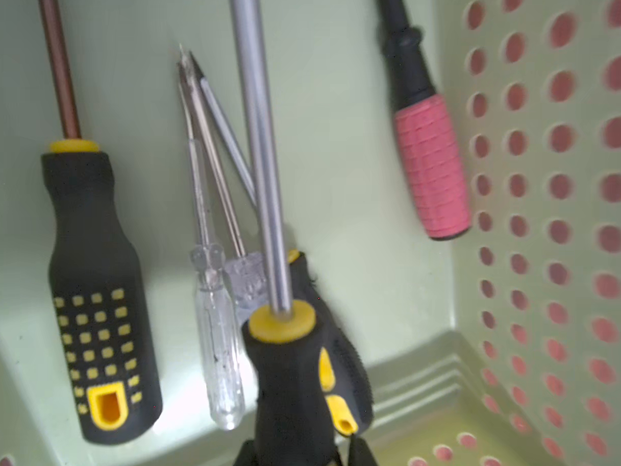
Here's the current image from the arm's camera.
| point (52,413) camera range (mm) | 130 |
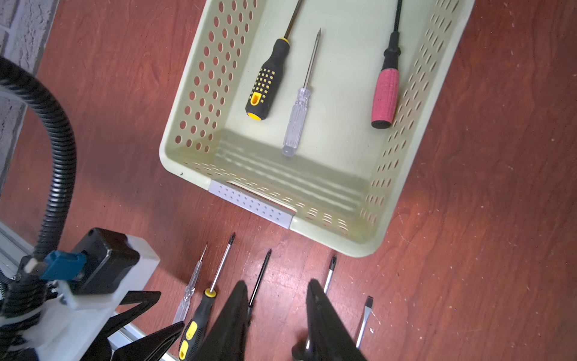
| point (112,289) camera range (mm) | 149 |
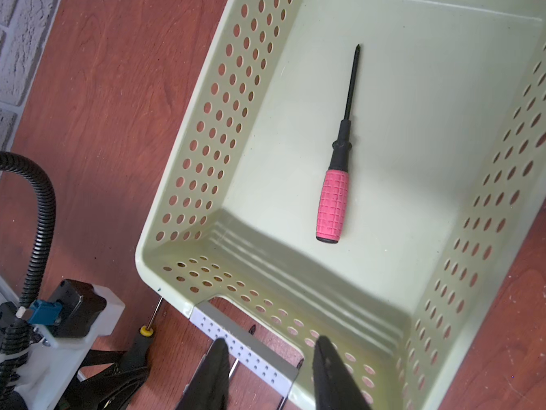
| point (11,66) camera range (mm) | 487 |
